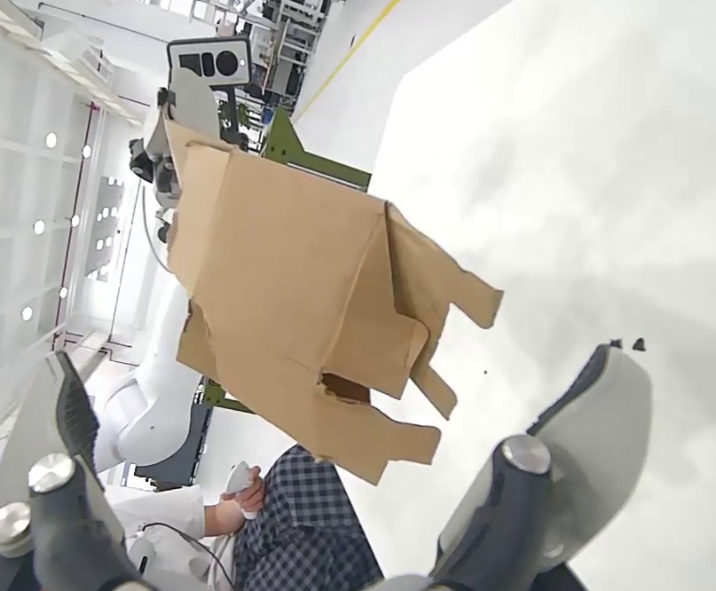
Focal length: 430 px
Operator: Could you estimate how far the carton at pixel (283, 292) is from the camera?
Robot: 18.6 cm.
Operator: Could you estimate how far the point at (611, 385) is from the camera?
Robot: 8.4 cm.
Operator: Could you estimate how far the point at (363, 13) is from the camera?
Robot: 291.1 cm.
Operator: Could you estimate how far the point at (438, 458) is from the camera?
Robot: 37.4 cm.
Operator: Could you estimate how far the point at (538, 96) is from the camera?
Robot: 36.1 cm.
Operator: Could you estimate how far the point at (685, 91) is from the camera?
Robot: 24.2 cm.
